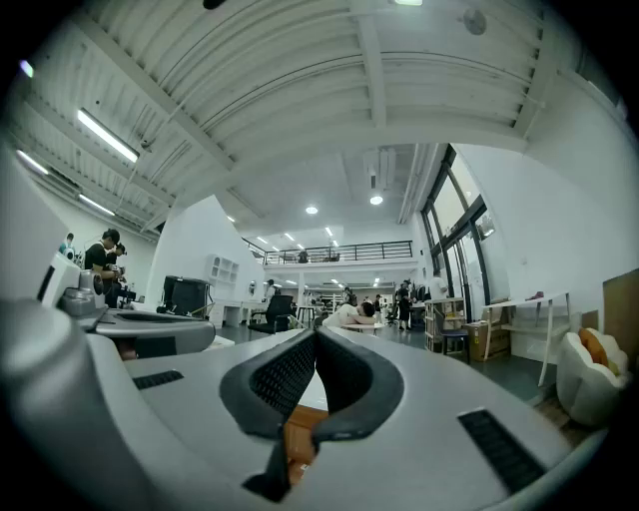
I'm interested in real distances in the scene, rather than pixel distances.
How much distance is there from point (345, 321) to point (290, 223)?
6.803 m

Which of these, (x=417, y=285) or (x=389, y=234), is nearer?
(x=417, y=285)

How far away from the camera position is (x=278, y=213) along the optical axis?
7353 mm

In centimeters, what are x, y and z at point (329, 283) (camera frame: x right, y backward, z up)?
(52.9, -691.7, -146.1)

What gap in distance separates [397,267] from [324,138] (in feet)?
18.748

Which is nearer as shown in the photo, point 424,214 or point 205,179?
point 205,179

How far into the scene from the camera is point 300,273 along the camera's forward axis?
6.778m

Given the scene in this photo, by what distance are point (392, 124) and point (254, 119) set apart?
1.371 meters

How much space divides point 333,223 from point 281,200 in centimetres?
278.0

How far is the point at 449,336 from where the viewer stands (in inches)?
55.18

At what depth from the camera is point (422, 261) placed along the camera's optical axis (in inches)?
193.79

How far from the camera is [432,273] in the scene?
14.631ft

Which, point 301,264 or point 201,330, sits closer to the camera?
point 201,330

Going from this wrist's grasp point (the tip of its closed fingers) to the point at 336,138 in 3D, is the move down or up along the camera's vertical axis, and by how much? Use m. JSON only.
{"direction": "up", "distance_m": 1.148}

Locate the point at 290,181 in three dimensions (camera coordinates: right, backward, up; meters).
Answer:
(-1.118, -5.523, 2.806)

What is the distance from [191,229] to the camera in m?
2.887

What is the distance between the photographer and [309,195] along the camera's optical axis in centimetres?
618.6

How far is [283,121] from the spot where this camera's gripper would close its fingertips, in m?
1.836

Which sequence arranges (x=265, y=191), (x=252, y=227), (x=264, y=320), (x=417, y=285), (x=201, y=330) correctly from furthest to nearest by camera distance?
(x=252, y=227), (x=265, y=191), (x=417, y=285), (x=264, y=320), (x=201, y=330)

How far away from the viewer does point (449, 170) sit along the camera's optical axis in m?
2.876

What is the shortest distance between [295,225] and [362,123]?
6595mm

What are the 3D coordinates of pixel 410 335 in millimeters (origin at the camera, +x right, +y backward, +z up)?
(2363, -3222, -2135)

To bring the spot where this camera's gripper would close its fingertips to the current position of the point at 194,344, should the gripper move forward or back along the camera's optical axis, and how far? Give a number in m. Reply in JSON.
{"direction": "back", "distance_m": 0.021}

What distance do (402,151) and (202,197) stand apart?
5.322 m

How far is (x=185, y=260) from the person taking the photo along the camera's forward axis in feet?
8.901

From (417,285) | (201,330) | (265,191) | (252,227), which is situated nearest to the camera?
(201,330)

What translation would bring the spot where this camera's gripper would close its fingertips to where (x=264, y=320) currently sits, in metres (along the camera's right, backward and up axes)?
(-1.714, -4.264, -2.105)
